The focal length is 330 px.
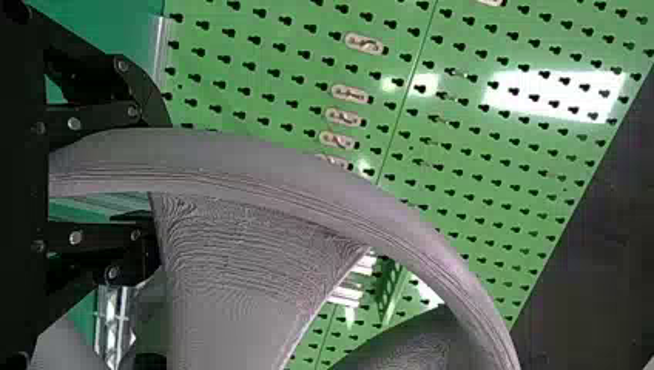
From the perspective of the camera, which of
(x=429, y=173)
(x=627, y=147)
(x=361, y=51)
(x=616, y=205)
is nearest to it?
(x=361, y=51)

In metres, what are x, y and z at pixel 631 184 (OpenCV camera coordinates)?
(0.814, -0.008, 0.878)

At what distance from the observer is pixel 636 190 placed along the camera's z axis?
88.5 cm

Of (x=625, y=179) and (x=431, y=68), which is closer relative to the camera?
(x=431, y=68)

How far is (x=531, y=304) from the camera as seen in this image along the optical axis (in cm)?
99.9

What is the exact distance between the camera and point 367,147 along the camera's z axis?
726 millimetres

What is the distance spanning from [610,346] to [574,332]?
0.152m

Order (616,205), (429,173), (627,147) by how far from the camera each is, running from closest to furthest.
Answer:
(429,173)
(627,147)
(616,205)

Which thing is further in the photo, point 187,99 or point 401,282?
point 401,282

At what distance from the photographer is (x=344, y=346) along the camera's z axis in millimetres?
895

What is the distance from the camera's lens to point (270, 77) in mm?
669

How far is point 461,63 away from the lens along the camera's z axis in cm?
68.3

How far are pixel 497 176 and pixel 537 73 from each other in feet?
0.765

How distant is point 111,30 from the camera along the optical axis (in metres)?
0.481

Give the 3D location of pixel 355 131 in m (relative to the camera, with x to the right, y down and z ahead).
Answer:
(0.063, -0.119, 0.714)

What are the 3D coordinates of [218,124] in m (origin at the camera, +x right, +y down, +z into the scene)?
(-0.224, -0.132, 0.692)

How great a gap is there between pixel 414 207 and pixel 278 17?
1.628 ft

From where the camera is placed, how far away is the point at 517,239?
2.701 ft

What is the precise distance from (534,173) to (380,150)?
372 mm

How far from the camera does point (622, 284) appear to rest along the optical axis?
99.2 cm

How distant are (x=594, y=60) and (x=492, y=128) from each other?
24.8 cm

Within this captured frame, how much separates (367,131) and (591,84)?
1.626 feet

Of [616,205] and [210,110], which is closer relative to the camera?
[210,110]
